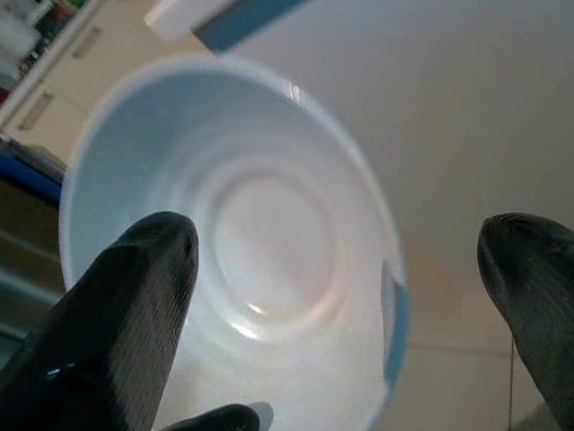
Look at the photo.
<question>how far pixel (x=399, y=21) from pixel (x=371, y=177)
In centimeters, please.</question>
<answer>~32.7cm</answer>
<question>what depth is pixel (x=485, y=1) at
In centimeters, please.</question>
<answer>~35.4cm</answer>
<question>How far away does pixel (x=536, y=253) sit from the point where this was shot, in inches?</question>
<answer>~3.1in</answer>
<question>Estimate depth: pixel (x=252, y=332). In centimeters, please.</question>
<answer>~20.3cm</answer>
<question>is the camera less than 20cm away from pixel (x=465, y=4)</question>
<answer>No</answer>
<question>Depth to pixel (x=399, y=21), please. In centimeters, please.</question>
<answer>~39.5cm</answer>
